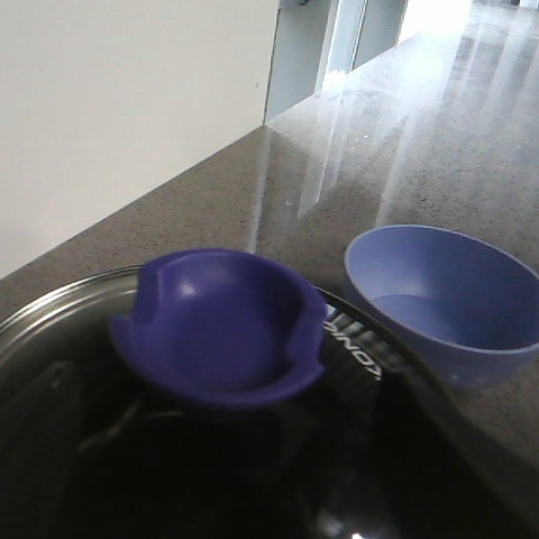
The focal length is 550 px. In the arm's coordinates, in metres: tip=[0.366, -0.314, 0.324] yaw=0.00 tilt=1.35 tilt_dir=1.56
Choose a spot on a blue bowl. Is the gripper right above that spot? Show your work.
Blue bowl: pixel (469, 308)
Going straight down, the gripper lands: below the picture
Error right in the picture ≈ 0.212 m
Error up in the picture ≈ 0.275 m
Picture right, in the arm's axes = (cos(yaw), sin(yaw)) = (cos(0.00), sin(0.00)) = (1.000, 0.000)
Picture up, in the arm's axes = (-sin(yaw), cos(yaw)) = (0.000, 1.000)
Move = error right * picture right + error up * picture up = 0.212 * (1.000, 0.000) + 0.275 * (0.000, 1.000) = (0.212, 0.275) m
Goal = tip + move = (0.366, -0.314) + (0.212, 0.275) = (0.578, -0.039) m
Length of the move = sqrt(0.212^2 + 0.275^2) = 0.347 m
Lined up (within 0.02 m)? 0.347 >= 0.02, so no
